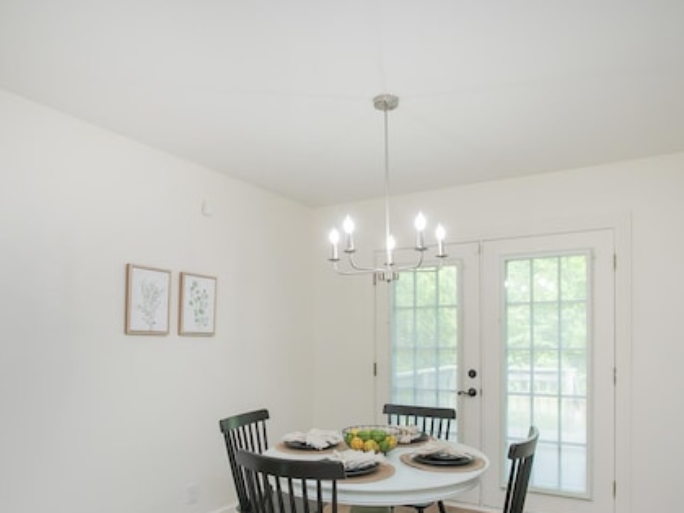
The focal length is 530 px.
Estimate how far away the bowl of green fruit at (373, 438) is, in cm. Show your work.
Edge pixels: (343, 438), (397, 441)
Real span ≈ 27.1 cm
Span in pixels = √((397 − 343)² + (441 − 438)²) = 54 px
Depth = focal length × real span ÷ span in pixels = 530 × 27.1 ÷ 54 = 266.0 cm
